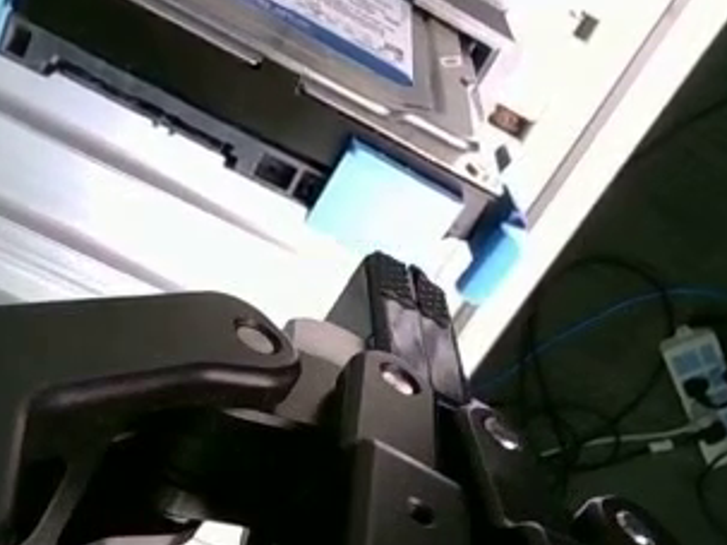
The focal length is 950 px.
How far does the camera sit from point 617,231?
1271mm

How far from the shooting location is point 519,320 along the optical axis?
4.373ft

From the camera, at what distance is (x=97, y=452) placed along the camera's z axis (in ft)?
0.314

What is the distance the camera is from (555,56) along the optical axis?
1.113 ft

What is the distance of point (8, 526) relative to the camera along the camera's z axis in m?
0.071

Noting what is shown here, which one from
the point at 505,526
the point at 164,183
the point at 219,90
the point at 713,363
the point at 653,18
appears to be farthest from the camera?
the point at 713,363

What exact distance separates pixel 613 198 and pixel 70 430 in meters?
1.218

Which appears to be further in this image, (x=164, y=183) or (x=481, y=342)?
(x=481, y=342)

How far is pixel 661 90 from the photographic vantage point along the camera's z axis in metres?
0.344

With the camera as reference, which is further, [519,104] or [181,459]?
[519,104]

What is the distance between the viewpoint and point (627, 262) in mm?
1289

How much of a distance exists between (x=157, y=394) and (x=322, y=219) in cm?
10.1

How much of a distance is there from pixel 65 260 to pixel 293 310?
93 millimetres

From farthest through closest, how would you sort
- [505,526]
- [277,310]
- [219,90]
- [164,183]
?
[277,310], [164,183], [219,90], [505,526]

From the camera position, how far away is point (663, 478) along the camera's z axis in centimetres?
143.3

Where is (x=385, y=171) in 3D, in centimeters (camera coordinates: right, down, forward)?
(0.4, -1.9, 19.0)

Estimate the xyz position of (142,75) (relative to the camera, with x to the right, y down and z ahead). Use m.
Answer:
(-0.043, -0.037, 0.187)

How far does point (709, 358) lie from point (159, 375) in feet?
4.393

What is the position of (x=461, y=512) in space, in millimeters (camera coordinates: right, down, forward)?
(10, 25, 98)

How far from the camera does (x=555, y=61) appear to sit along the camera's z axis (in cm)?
34.0

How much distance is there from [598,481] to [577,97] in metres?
1.197

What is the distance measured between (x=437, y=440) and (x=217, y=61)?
0.322ft
